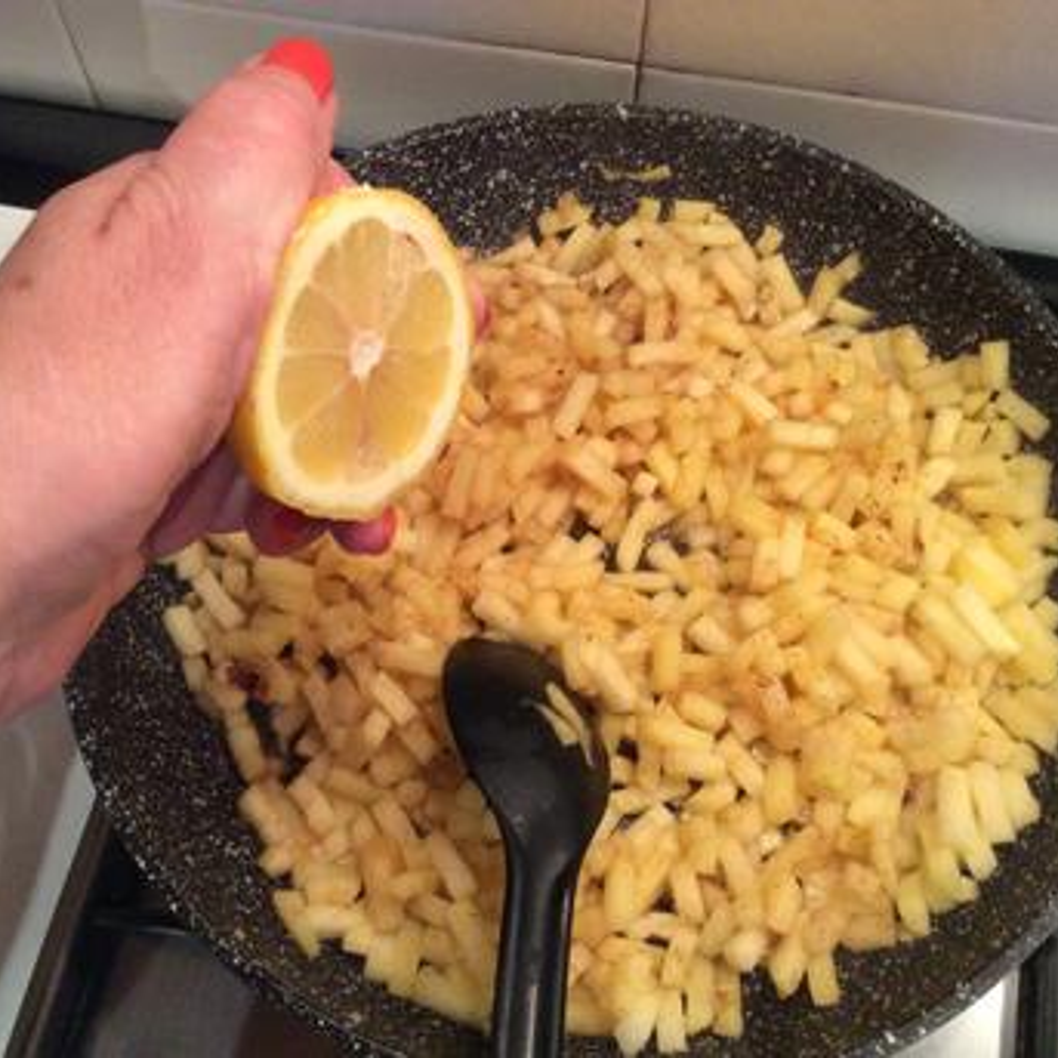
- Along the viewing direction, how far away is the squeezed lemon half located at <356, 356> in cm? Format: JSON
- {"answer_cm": 41.3}
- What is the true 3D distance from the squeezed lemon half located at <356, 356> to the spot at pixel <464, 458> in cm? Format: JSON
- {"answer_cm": 9.9}
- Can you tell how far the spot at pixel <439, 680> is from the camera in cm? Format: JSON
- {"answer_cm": 48.2}
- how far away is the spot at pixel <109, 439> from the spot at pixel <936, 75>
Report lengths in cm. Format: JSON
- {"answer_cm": 24.0}
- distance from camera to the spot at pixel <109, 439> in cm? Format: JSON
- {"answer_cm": 35.7}
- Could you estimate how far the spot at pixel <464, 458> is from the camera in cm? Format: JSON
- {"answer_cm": 50.8}
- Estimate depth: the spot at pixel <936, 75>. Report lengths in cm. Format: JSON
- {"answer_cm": 51.0}
